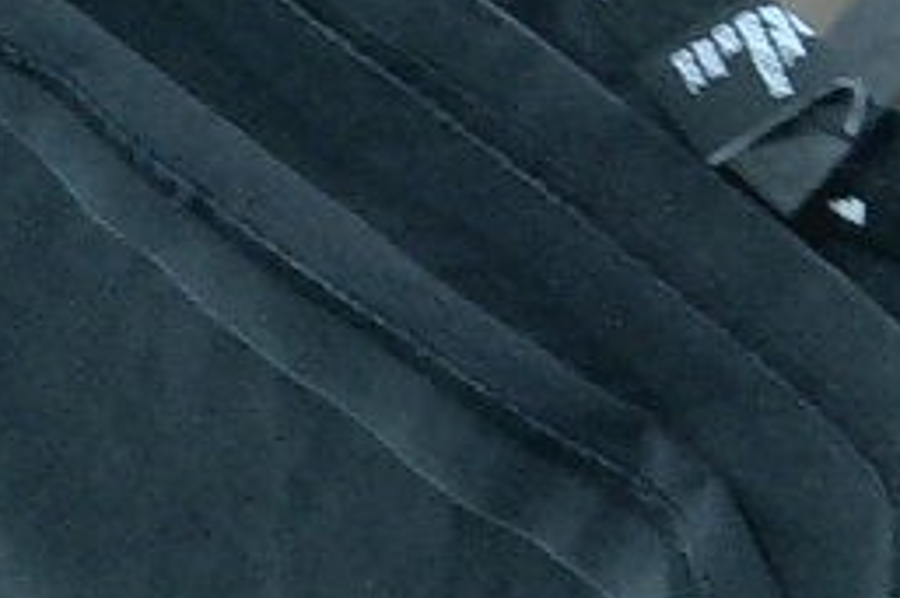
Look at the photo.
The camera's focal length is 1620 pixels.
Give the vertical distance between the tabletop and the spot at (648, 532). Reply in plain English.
Relative to the tabletop, the height of the spot at (648, 532) is 17 millimeters.

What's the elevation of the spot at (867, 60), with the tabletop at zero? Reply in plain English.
Relative to the tabletop, the height of the spot at (867, 60) is 0 millimeters.

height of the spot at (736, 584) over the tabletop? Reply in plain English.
Measured up from the tabletop, the spot at (736, 584) is at 20 millimeters.

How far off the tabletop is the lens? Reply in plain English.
The lens's height over the tabletop is 288 millimeters.

